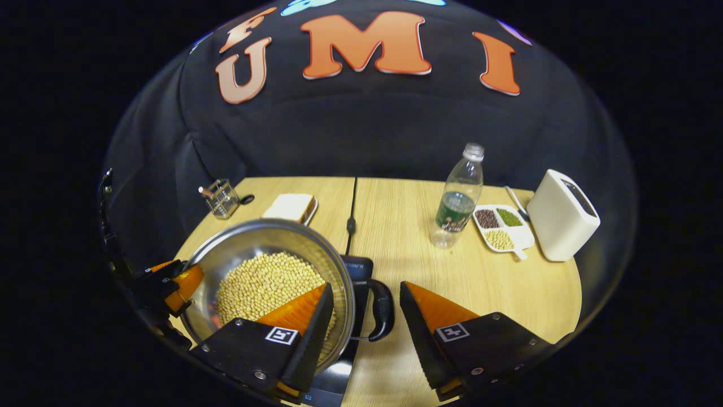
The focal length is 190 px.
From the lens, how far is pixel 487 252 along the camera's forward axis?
32.7 cm

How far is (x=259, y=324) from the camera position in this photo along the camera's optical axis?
64 mm

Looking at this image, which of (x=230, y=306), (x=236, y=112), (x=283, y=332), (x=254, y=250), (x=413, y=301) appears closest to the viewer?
(x=283, y=332)

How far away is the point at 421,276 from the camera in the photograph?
0.304m

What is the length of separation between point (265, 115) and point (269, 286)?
0.565 metres

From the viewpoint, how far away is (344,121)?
0.479 m

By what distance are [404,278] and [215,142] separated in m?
0.812

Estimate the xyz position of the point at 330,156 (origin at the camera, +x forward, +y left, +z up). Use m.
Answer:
(0.571, 0.109, 0.195)

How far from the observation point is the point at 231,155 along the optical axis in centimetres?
56.8

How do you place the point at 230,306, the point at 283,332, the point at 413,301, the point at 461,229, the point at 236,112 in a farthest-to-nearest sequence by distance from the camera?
the point at 236,112 → the point at 461,229 → the point at 230,306 → the point at 413,301 → the point at 283,332

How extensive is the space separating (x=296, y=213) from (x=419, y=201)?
1.059 feet

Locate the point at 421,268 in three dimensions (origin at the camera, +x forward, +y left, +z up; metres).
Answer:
(0.319, -0.113, -0.132)

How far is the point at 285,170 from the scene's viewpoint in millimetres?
615

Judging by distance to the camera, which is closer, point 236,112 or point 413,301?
point 413,301

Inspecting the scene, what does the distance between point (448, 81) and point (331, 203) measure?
534 mm

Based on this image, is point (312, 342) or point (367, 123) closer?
point (312, 342)

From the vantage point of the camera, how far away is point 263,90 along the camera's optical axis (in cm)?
39.2

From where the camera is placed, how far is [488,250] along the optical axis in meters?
0.331

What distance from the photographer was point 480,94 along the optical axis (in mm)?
361

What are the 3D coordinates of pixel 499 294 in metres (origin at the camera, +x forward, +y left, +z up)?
(0.242, -0.270, -0.195)

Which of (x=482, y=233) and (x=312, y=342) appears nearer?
(x=312, y=342)

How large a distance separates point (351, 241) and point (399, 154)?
360mm

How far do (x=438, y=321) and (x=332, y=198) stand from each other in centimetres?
44.9
